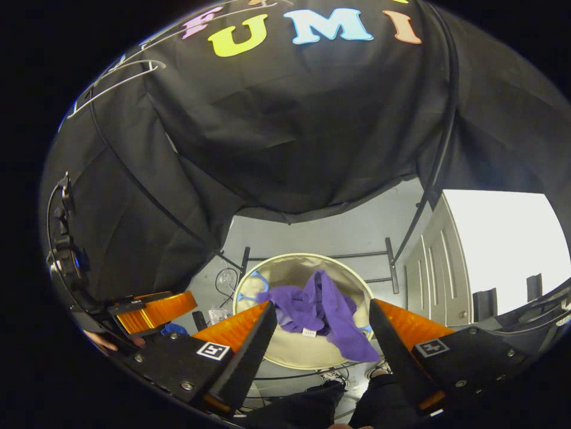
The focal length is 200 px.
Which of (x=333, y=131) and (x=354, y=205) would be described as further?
(x=354, y=205)

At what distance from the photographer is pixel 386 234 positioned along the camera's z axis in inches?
38.13

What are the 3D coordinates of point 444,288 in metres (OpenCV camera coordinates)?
(0.386, 0.214, 0.316)

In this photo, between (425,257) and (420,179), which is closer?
(425,257)

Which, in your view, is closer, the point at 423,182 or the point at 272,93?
the point at 272,93

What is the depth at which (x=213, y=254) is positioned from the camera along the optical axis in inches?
60.86

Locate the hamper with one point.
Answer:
(297, 266)

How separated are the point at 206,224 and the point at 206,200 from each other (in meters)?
0.223

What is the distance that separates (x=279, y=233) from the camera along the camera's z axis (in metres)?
1.289

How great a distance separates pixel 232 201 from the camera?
1298 mm

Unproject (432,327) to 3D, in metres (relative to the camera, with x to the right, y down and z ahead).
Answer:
(0.086, 0.080, 0.070)

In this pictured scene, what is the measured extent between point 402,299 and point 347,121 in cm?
102.9

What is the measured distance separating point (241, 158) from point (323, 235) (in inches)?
27.68

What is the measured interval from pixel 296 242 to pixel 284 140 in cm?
69.4

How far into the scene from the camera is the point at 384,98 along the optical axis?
63.6 centimetres

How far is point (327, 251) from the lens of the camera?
1.077 metres

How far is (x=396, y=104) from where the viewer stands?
65.4cm

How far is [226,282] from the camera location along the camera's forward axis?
4.229 feet

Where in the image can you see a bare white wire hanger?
(111, 83)
